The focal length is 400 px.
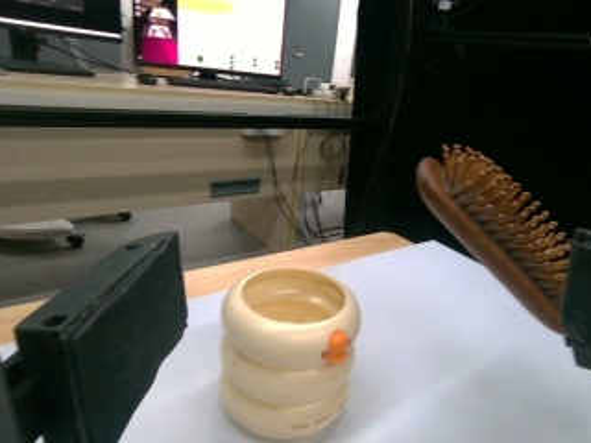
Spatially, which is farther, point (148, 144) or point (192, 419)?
point (148, 144)

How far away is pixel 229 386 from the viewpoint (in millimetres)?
299

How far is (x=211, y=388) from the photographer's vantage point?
0.34 meters

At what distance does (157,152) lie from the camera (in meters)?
1.41

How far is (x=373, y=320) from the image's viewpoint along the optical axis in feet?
1.46

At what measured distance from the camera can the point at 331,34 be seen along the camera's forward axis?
4.94 meters

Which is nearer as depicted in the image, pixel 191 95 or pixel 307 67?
pixel 191 95

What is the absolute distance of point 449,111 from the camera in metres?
1.47

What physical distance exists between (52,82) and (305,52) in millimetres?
4079

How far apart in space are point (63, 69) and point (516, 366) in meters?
1.56

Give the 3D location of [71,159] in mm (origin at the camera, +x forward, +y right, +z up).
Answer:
(1289, -686, 191)

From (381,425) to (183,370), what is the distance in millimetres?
173

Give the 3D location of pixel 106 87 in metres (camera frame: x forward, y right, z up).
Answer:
(1.249, -0.564, 0.402)

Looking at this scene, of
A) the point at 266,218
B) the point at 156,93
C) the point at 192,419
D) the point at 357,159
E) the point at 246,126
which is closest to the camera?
the point at 192,419

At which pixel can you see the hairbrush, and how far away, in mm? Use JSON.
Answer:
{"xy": [501, 237], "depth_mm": 215}

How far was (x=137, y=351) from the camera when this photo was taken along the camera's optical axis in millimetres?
75

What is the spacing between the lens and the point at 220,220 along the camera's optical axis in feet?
7.35

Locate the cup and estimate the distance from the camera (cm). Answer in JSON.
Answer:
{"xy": [290, 355], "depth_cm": 25.9}

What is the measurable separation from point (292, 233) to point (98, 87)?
0.94 m
